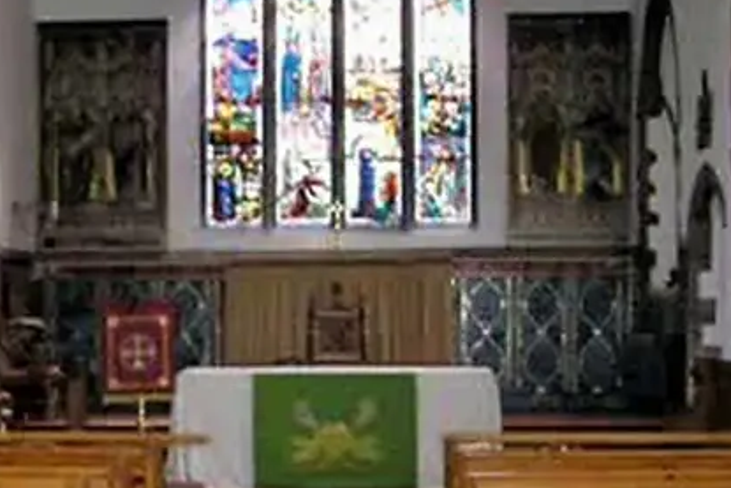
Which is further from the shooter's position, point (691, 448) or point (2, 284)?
point (2, 284)

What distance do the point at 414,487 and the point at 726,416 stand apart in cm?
258

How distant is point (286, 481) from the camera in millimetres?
10925

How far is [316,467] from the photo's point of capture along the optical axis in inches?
432

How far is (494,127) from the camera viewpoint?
16.4 metres

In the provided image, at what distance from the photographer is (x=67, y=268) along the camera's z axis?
15890 millimetres

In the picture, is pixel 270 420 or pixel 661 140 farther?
pixel 661 140

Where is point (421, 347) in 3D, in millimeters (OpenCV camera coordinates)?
(486, 899, 15579)

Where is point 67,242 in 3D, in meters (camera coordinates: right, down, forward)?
(-2.68, -0.02, 16.04)

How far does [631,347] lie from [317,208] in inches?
123

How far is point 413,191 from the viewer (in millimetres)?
16591

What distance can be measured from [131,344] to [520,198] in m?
6.26

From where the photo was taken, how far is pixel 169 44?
16.5 meters

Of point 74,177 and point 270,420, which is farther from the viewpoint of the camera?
point 74,177

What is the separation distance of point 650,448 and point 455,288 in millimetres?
6451

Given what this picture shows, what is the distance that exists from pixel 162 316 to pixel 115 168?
227 inches

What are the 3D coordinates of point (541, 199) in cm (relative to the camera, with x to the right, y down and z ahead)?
(157, -39, 1624)

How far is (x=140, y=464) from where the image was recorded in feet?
23.6

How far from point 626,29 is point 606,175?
132 cm

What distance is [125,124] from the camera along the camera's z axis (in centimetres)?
1635

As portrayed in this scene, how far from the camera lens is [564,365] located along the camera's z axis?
15.9m
